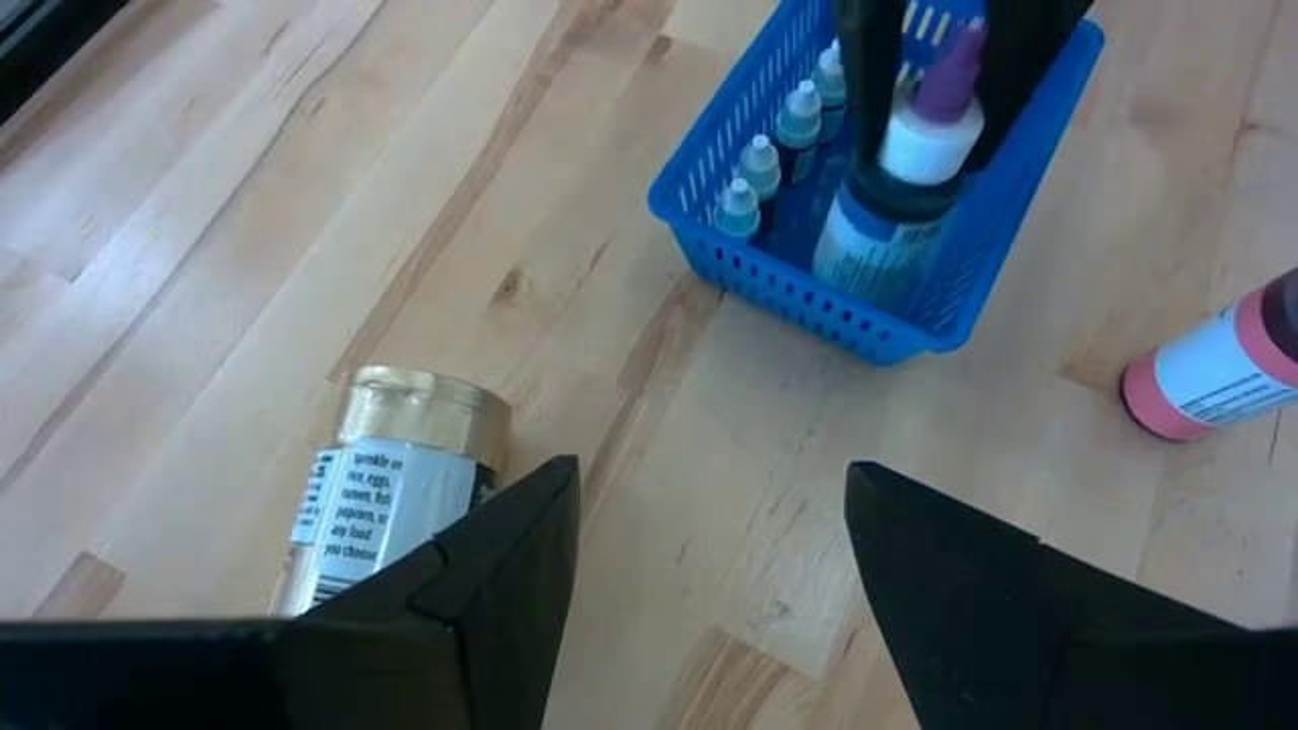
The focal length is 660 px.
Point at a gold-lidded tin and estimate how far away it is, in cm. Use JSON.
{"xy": [420, 434], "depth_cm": 19.8}
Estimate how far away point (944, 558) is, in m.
0.077
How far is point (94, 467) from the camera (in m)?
0.257
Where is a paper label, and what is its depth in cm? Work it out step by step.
Position in the image: (1213, 384)
Opposite edges: (1194, 332), (1246, 419)
Span in the image = √((1246 - 1194)² + (419 - 332)²) = 101 px
Physical span ≈ 3.2 cm
Distance = focal length × physical span / span in the image = 660 × 3.2 / 101 = 20.9 cm
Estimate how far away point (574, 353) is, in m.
0.266
